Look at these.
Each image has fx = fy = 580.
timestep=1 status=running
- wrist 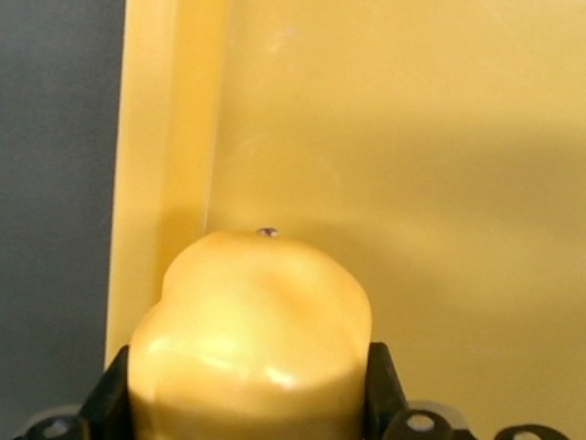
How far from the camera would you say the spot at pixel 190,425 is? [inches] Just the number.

5.0

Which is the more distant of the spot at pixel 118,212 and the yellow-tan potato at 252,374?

spot at pixel 118,212

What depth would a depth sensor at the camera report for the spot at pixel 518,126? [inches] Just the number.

7.3

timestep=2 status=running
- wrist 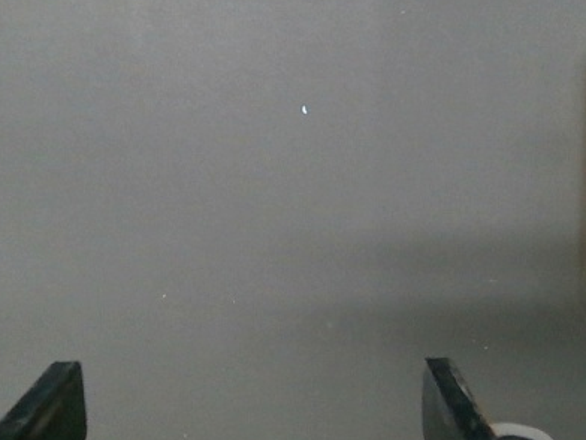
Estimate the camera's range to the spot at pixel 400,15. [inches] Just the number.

19.4

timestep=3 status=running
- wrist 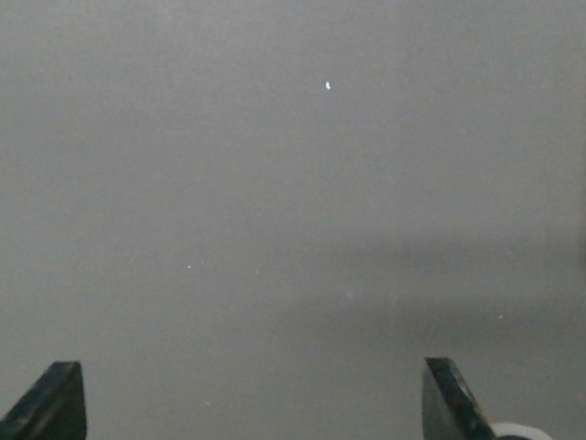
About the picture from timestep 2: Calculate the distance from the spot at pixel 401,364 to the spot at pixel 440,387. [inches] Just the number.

17.1

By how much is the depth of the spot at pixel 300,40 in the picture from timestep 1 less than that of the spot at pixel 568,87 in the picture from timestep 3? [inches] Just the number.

13.5

